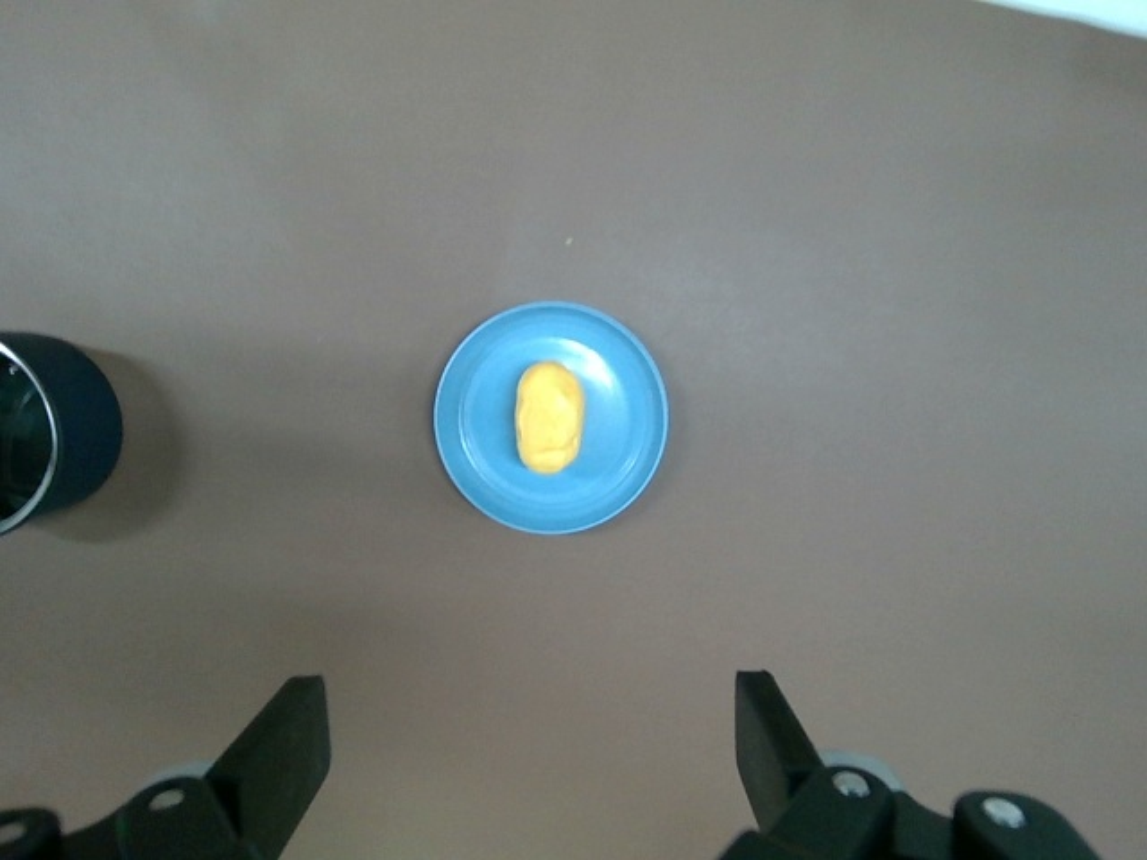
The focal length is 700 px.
Operator: Point to a plate. Answer 'NOT_FOUND' if you can't see it.
Robot: column 628, row 481
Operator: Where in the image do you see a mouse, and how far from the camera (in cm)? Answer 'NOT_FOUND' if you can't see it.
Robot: NOT_FOUND
Operator: Check whether the width of the potato is under 10 cm. Yes or no? Answer 'NOT_FOUND' if you can't see it.
Robot: yes
